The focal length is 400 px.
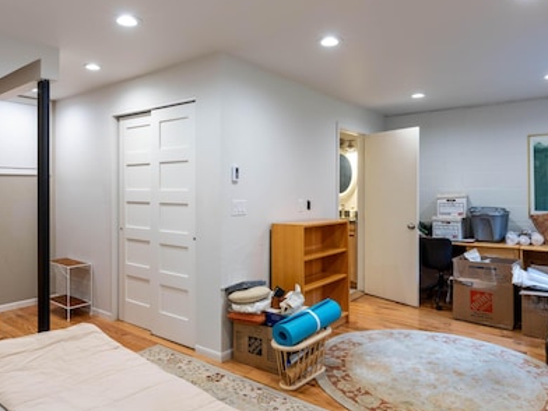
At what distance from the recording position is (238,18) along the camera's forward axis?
2.48 m

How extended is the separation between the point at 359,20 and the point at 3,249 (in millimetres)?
4212

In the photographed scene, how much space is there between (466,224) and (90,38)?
4406mm

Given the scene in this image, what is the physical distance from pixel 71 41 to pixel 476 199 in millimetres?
4750

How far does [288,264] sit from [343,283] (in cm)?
95

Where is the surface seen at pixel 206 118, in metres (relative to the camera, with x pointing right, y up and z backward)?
(-0.56, 0.71, -3.18)

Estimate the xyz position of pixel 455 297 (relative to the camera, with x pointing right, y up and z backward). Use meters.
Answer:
(1.91, -0.96, -4.33)

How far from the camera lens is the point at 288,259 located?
3.49 meters

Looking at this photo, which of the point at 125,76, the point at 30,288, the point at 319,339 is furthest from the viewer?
the point at 30,288

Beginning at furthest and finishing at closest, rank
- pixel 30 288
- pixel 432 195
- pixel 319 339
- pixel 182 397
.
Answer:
pixel 432 195 → pixel 30 288 → pixel 319 339 → pixel 182 397

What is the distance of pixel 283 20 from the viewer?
2513 millimetres

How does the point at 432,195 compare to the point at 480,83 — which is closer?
the point at 480,83

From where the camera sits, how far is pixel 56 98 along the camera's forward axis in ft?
14.9

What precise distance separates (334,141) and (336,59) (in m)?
1.39

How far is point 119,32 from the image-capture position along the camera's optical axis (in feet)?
8.77

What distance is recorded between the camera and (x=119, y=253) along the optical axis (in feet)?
13.2

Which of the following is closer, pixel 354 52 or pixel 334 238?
pixel 354 52

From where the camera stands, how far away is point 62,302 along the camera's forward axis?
433 centimetres

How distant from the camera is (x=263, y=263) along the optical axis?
355 cm

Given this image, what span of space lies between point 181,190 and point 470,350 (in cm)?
280

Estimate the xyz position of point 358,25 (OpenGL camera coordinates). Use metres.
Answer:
(0.56, 1.20, -2.62)

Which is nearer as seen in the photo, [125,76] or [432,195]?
[125,76]

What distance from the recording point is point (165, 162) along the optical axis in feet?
11.6
